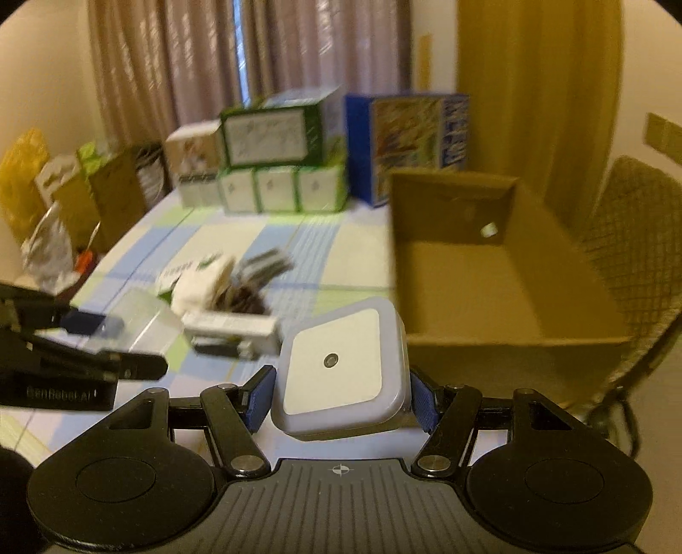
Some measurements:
What's the camera's distance to the open brown cardboard box @ (503,272)? Answer in m. Answer: Estimated at 0.456 metres.
How far is the small round sensor @ (330,360) located from the open brown cardboard box @ (503,272)? Answer in m. Answer: Straight line: 0.422 metres.
I need to know if the small round sensor @ (330,360) is closer than 0.09 metres to the camera. Yes or no? Answer: no
